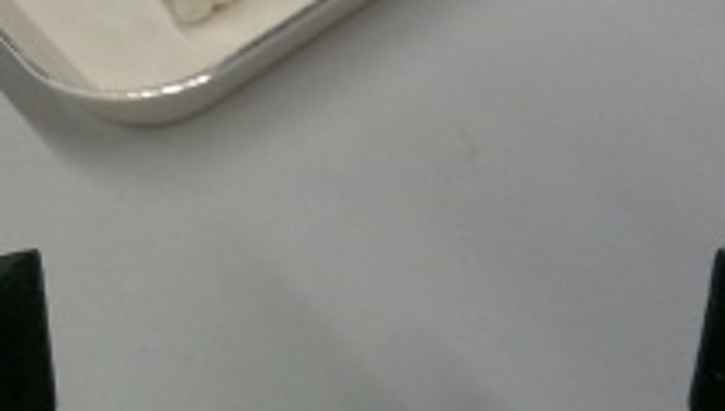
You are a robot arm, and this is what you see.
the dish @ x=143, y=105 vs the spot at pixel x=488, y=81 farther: spot at pixel x=488, y=81
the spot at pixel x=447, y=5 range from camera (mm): 198
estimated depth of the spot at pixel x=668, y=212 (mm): 168
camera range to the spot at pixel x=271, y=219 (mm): 161
